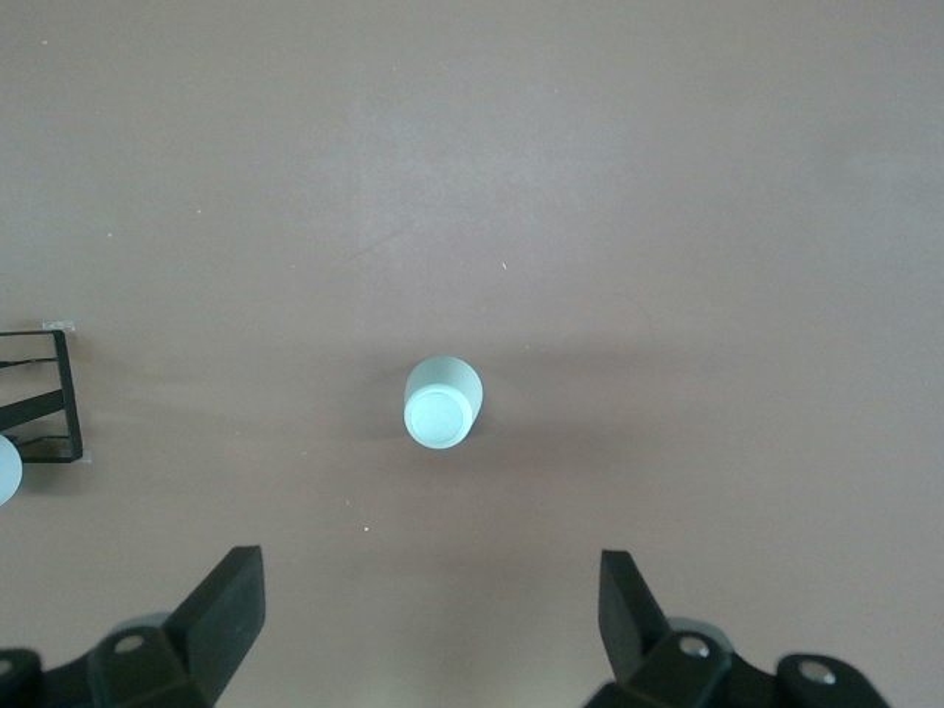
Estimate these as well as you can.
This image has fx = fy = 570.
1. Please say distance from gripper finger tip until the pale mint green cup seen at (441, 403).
About 0.301 meters from the pale mint green cup seen at (441, 403).
